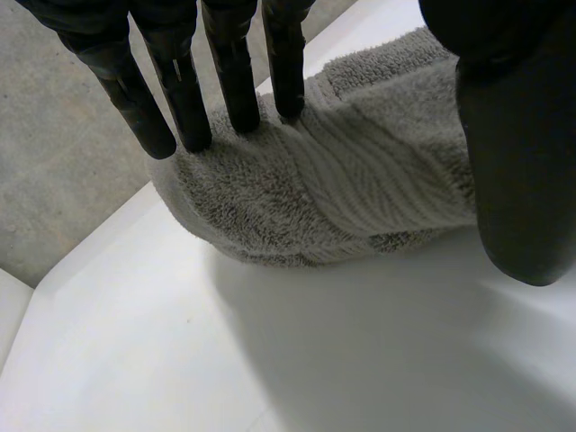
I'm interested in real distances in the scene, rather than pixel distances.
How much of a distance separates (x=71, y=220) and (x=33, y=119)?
0.16 meters

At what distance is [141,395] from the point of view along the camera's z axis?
0.22 metres

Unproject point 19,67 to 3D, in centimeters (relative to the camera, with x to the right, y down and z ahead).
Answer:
(-38.3, -21.5, 49.7)

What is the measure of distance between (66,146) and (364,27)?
49.6 centimetres

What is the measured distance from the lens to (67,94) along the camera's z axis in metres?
0.53

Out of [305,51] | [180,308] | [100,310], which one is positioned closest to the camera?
[180,308]

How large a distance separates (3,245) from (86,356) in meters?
0.38

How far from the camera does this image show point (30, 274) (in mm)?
570

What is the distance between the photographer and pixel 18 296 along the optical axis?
0.52 metres

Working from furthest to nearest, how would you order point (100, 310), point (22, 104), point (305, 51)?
point (305, 51) > point (22, 104) > point (100, 310)

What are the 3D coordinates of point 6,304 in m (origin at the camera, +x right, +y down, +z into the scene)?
(-0.394, 0.120, 0.489)

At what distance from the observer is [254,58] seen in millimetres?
641

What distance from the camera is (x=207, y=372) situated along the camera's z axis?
199 millimetres

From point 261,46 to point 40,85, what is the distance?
0.36 meters

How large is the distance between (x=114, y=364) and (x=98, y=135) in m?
0.42

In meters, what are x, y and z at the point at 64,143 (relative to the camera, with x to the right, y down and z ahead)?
(-0.350, -0.118, 0.545)

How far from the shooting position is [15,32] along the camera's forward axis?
0.49 meters

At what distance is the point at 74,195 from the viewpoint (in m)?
0.57

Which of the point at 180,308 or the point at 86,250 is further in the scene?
the point at 86,250

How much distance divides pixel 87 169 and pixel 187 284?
40.1 cm

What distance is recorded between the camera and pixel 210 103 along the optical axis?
62.9cm

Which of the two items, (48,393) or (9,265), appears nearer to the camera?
(48,393)

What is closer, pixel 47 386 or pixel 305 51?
pixel 47 386
